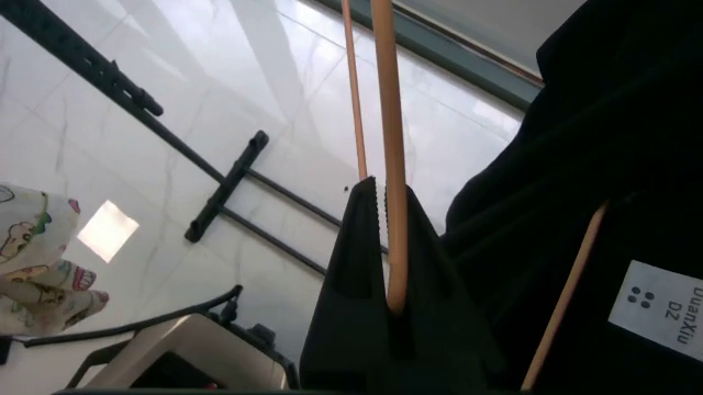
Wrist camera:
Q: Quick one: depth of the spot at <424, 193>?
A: Estimated at 104.4cm.
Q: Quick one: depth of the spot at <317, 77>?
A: Estimated at 114.6cm.
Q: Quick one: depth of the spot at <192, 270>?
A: Estimated at 104.5cm.
